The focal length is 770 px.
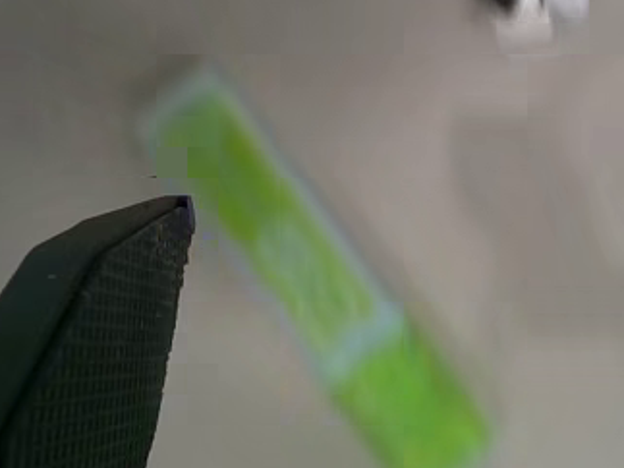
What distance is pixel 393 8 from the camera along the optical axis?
0.196 meters

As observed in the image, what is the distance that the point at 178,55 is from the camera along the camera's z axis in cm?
19.8

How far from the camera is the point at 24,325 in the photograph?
0.070 meters

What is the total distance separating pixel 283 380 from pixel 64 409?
131 mm

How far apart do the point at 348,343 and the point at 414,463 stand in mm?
35

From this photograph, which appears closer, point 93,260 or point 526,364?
point 93,260

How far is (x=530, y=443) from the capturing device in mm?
198

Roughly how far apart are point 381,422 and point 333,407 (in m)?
0.013

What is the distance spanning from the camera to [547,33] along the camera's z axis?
7.65 inches

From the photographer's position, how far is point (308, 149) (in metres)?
0.198

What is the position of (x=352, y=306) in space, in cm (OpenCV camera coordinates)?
(1.1, 1.8, 19.9)

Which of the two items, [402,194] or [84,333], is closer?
[84,333]

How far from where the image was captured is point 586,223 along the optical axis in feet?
0.642

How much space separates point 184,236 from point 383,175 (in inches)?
3.97

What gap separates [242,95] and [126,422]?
0.127m

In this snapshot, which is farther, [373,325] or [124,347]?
[373,325]

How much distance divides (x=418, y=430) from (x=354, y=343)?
0.091 ft

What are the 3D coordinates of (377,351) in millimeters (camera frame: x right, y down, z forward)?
(17, 30, 199)

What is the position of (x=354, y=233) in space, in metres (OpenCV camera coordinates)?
(0.011, 0.000, 0.199)

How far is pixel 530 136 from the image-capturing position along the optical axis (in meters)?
0.196

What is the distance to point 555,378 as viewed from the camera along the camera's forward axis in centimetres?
19.6
